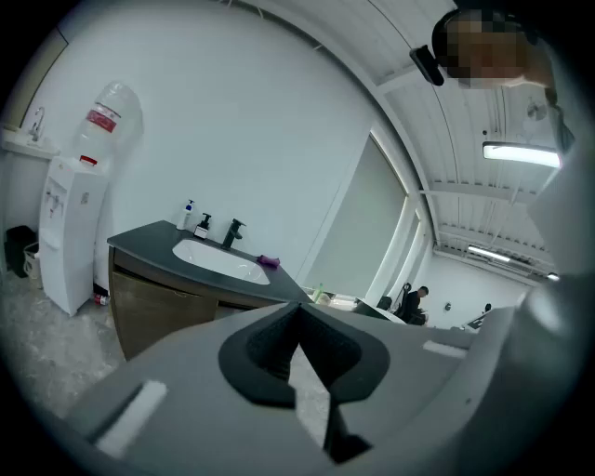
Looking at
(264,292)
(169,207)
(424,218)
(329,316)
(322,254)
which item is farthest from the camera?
(424,218)

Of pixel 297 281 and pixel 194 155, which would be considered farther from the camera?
pixel 297 281

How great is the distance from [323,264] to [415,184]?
7.082 feet

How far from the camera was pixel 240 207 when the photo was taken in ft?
2.583

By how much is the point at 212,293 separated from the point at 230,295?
0.186 feet

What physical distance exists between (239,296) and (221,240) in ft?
1.539

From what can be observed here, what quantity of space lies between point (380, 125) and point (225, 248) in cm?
202.5

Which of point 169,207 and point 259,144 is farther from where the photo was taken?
point 259,144

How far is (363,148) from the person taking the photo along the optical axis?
3.798 feet

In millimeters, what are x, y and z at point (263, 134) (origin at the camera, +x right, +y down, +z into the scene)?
(-211, -638, 745)

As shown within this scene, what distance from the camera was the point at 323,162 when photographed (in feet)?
3.249

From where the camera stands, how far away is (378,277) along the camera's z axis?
211.4 cm

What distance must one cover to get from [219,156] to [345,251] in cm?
146.2

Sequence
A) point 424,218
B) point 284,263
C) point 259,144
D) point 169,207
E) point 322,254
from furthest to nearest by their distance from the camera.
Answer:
point 424,218, point 322,254, point 284,263, point 259,144, point 169,207

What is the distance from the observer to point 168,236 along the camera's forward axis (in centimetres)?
48.1

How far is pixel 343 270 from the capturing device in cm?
161.5

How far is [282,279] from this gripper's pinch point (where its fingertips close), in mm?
645

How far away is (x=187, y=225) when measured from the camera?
0.663 metres

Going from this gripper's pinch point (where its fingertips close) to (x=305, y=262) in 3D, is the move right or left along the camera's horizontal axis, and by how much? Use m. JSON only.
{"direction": "right", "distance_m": 0.055}

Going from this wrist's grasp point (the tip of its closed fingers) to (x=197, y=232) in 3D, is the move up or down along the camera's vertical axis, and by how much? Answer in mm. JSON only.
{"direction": "up", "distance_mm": 74}

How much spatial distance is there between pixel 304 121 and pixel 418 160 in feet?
5.799

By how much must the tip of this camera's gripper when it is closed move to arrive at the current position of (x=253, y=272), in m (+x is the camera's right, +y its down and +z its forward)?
(-0.251, 0.145, 0.628)

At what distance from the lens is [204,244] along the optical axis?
641 mm

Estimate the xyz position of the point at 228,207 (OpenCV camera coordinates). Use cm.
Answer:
(-40.1, -16.9, 75.5)

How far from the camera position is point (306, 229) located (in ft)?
3.406

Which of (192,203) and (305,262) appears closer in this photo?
(192,203)

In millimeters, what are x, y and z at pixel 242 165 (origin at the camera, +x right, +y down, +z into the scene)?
(-323, -415, 738)
